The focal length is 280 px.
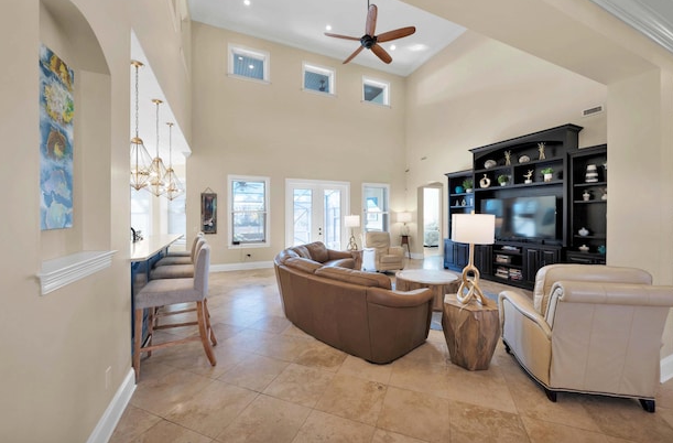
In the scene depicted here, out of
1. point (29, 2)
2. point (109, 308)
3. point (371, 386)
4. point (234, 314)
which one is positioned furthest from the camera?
point (234, 314)

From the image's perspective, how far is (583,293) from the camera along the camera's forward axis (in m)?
1.73

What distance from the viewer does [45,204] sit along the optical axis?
136 cm

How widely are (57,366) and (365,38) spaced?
518cm

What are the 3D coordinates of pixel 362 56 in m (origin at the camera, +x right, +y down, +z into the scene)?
(0.76, -4.67, 7.84)

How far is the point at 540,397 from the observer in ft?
6.68

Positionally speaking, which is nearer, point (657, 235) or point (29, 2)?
point (29, 2)

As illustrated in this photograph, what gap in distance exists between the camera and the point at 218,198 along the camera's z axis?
22.1 ft

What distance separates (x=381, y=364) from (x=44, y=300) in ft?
7.43

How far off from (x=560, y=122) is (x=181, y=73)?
6791 millimetres

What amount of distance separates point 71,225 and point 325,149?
6.59 metres

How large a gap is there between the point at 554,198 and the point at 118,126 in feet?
18.9

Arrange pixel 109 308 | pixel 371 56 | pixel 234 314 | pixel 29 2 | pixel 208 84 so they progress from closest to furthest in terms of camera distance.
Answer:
pixel 29 2 → pixel 109 308 → pixel 234 314 → pixel 208 84 → pixel 371 56

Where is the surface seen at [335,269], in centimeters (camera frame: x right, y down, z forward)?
(-1, 46, 268)

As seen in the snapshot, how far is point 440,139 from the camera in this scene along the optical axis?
754 cm

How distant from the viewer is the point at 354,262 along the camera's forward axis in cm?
499

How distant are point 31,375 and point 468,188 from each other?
6.92 meters

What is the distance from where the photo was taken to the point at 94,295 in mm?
1616

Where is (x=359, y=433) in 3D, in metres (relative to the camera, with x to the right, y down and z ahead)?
(0.14, 1.30, 1.73)

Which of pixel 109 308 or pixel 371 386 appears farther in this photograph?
pixel 371 386

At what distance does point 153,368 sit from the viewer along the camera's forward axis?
97.6 inches

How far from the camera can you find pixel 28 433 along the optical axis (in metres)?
1.06

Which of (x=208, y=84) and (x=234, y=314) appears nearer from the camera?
(x=234, y=314)
